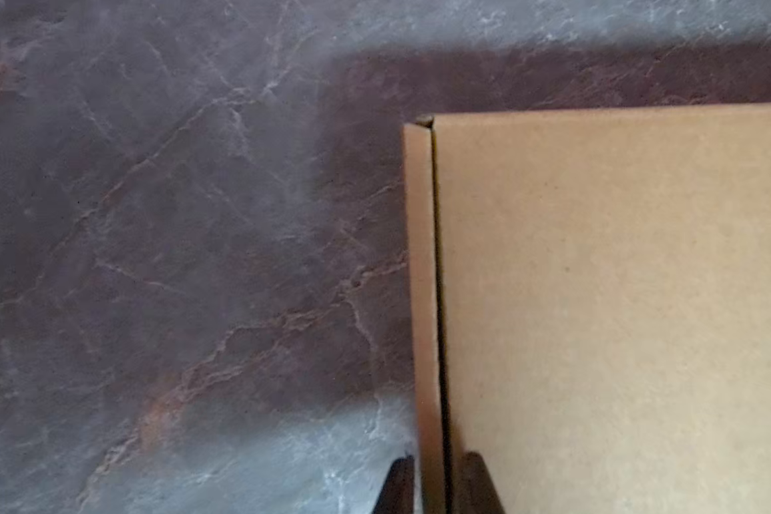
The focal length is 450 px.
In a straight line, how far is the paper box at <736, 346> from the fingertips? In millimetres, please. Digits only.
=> 76
